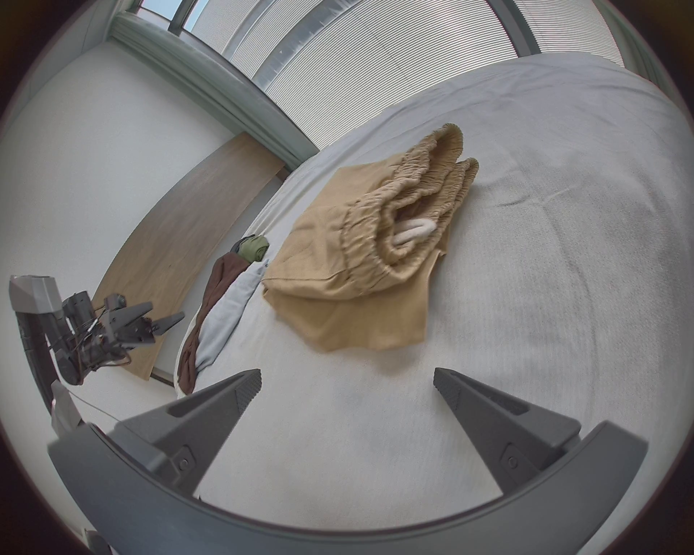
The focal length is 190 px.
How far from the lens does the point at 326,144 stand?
1.074 m

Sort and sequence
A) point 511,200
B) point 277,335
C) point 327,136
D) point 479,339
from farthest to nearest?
point 327,136 > point 277,335 > point 511,200 > point 479,339

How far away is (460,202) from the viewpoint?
0.121 m

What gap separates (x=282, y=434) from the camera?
13.3 cm

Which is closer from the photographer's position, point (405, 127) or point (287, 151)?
point (405, 127)

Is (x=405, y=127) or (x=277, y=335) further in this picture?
(x=405, y=127)

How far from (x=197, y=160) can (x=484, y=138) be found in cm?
134.5

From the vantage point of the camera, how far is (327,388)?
0.447 feet

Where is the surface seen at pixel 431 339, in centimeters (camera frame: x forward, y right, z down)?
(10.5, 5.2, 3.7)

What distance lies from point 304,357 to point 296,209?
418 mm

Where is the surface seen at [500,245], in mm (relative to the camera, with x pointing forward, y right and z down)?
(102, 102, -21)

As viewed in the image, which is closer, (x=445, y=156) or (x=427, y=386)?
(x=427, y=386)

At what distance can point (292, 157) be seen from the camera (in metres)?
1.113

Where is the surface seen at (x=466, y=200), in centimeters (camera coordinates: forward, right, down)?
(13.8, 10.4, -6.7)

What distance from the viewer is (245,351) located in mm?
258

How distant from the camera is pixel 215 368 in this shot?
0.305m

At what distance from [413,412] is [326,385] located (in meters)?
0.074

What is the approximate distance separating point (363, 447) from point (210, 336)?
399 millimetres

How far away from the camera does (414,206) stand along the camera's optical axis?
11.6 cm

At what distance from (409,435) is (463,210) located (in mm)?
165

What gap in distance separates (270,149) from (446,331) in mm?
1446

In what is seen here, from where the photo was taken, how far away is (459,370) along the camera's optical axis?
85mm

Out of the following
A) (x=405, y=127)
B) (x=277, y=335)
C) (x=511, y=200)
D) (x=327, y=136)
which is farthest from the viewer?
(x=327, y=136)
